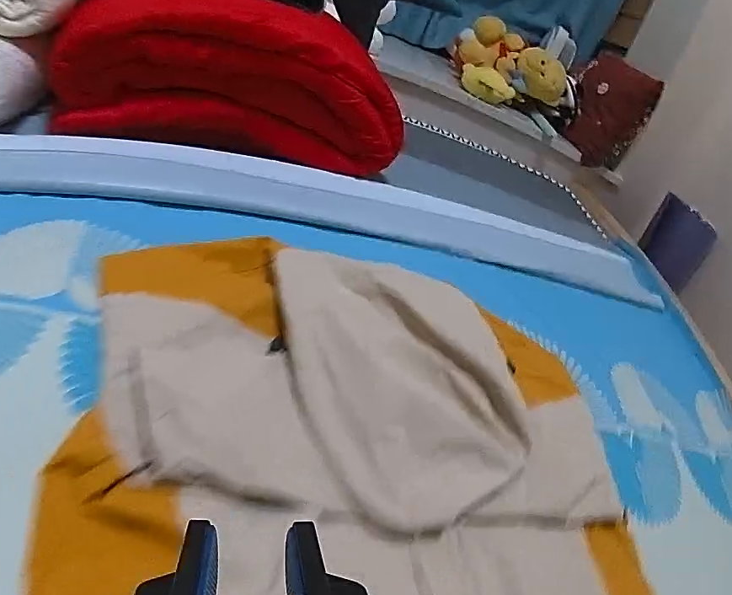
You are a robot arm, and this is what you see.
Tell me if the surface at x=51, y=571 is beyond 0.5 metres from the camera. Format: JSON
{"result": false}

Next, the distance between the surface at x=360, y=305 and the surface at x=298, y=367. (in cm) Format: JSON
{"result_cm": 12.6}

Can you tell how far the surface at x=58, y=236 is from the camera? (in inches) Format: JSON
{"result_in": 20.3}

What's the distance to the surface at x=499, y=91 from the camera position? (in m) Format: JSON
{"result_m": 1.347}

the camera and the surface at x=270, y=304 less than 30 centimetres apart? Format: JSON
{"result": false}

